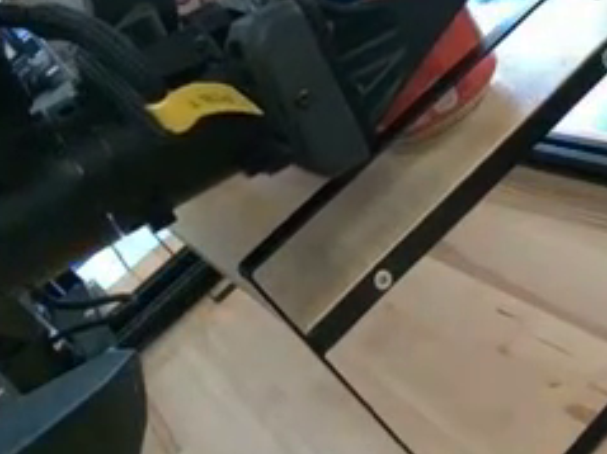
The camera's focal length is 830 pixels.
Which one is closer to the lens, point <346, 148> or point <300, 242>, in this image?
point <346, 148>
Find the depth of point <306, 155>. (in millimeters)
265
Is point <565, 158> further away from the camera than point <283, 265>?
yes
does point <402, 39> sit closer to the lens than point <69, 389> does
no
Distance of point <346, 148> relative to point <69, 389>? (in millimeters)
181
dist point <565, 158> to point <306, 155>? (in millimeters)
318
